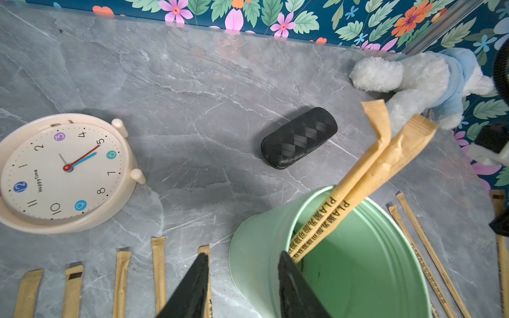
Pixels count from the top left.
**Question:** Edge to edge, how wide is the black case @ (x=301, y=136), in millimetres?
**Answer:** It's about 57mm across.

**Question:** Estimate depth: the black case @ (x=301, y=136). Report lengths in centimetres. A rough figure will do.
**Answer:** I'd estimate 29cm.

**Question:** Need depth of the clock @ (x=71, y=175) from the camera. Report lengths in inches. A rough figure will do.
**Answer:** The depth is 8in.

